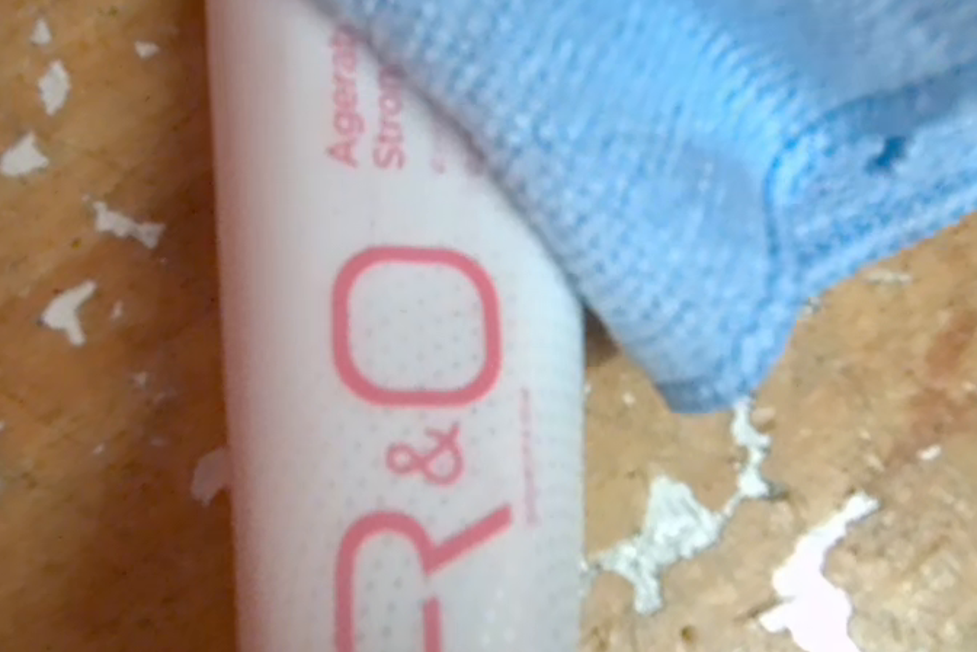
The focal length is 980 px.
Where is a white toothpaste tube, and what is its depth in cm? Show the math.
Location: (404, 322)
Opposite edges: (235, 519), (581, 505)
Span in the image = √((581 - 235)² + (519 - 505)²) = 346 px
Real span ≈ 3.1 cm
Depth = focal length × real span / span in the image = 980 × 3.1 / 346 = 8.8 cm
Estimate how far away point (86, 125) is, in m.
0.108
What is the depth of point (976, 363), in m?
0.123
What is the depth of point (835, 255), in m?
0.097
